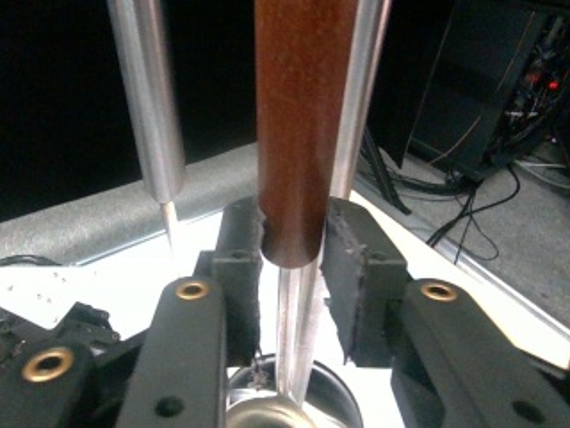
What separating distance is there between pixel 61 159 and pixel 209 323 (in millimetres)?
1294

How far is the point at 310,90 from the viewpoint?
0.074 metres

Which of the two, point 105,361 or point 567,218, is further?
point 567,218

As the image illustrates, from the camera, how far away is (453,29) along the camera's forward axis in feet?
4.539

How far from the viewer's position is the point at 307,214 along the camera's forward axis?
95mm

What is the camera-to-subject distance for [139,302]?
0.421 meters

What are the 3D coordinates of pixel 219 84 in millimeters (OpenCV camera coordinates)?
(-234, -460, 1362)

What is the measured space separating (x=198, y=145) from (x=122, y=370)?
1.459m

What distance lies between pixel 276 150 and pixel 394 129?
1.430 meters

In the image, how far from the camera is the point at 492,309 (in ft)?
1.527

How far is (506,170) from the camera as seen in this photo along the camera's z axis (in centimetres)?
182.5

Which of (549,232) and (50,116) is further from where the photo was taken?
(549,232)

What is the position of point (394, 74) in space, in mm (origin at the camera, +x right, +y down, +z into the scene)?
(370, -477, 1350)

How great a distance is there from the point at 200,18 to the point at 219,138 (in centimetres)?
44.6

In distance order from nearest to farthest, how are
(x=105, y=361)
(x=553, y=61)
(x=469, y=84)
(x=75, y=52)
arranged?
(x=105, y=361), (x=75, y=52), (x=469, y=84), (x=553, y=61)

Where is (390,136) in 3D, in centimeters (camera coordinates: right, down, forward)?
(38.8, -28.7, 146.5)

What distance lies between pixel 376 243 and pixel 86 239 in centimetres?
138.0

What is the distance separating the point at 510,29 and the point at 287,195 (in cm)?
144.4

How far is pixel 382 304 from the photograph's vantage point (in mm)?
78

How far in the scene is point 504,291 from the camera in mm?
1286

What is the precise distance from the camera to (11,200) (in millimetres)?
1124

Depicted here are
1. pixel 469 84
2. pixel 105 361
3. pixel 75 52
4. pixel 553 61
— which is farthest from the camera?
pixel 553 61

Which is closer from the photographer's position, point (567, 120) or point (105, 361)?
point (105, 361)
